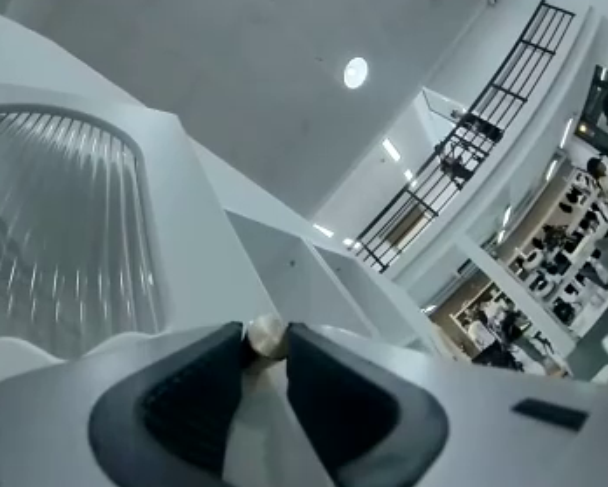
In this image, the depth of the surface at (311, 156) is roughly 605 centimetres.
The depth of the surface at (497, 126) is 413 centimetres.
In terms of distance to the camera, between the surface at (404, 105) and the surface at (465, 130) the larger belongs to the surface at (404, 105).
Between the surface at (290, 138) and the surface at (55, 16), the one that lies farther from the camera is the surface at (290, 138).
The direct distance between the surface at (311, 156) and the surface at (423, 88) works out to 324 centimetres.
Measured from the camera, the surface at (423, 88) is 556 centimetres away.
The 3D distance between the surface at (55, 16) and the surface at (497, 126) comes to 745 centimetres.
